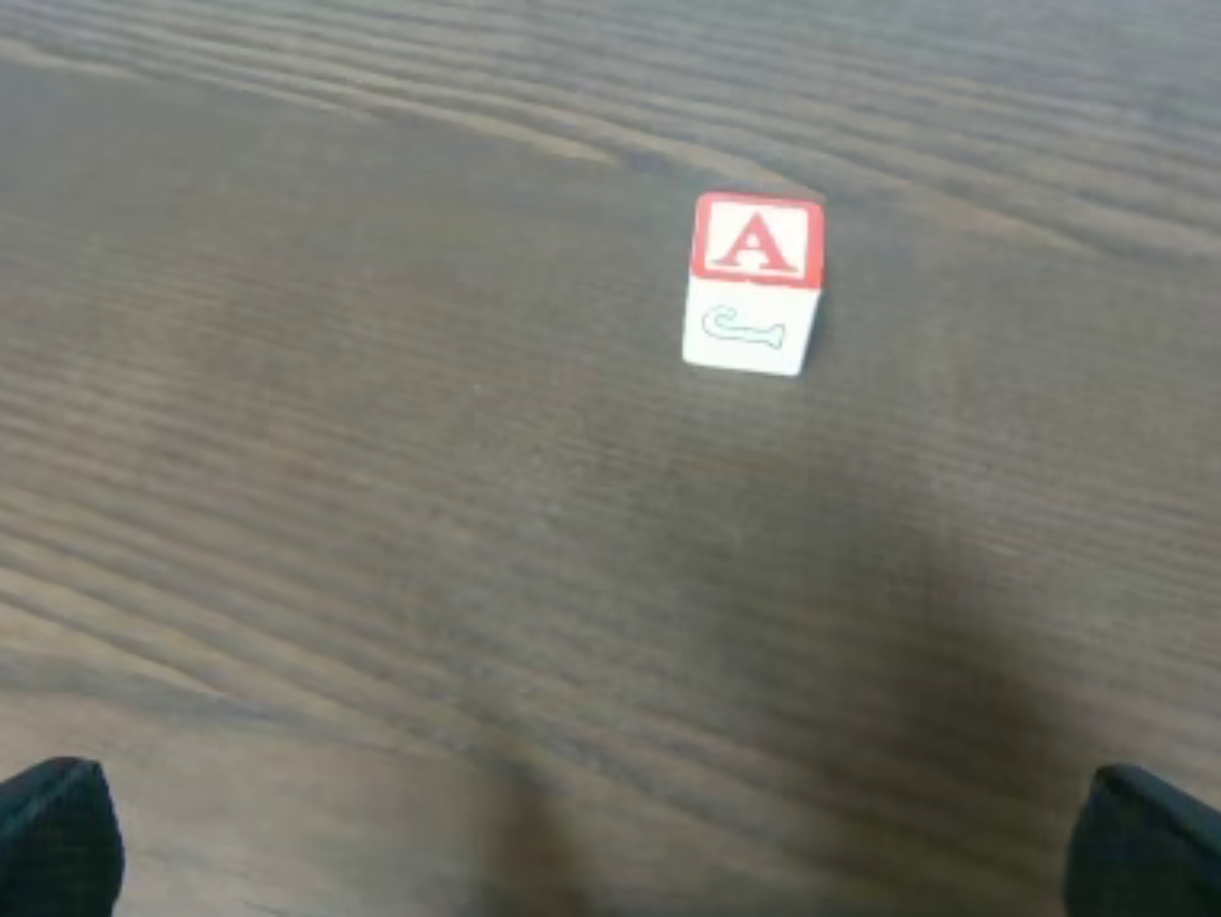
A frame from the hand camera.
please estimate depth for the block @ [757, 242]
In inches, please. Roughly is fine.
10 in or so.

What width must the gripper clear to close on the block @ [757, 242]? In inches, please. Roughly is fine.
1 in wide.

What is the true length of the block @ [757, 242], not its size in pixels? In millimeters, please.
42 mm or so.

